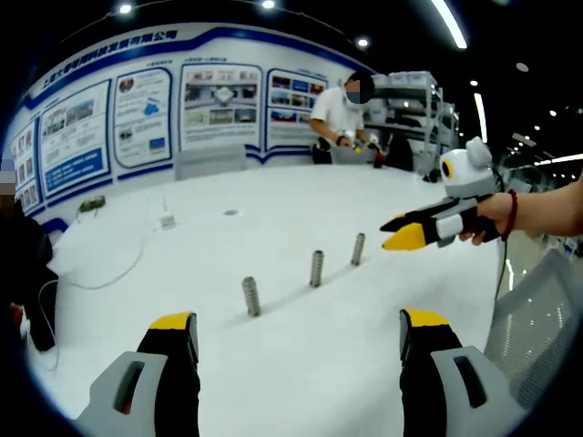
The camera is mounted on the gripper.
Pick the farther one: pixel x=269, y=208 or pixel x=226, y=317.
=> Pixel x=269, y=208
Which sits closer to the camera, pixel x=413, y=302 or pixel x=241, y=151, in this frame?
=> Pixel x=413, y=302
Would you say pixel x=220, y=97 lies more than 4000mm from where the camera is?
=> No
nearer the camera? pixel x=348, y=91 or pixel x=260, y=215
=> Pixel x=260, y=215
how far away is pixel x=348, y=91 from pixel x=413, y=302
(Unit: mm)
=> ~1575mm
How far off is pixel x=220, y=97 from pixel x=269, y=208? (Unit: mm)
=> ~1895mm
